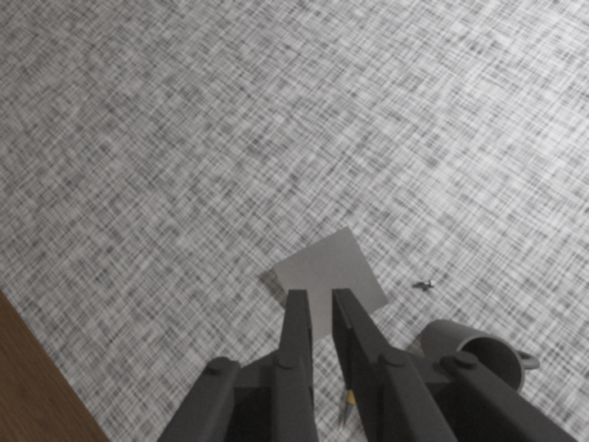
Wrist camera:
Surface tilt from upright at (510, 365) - 0°
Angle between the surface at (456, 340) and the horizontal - 89°
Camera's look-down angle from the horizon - 76°
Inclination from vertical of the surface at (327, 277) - 79°
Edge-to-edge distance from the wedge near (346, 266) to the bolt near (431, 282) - 4.5 cm
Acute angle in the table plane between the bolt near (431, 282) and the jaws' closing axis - 3°
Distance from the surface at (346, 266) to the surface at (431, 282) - 11.8 cm
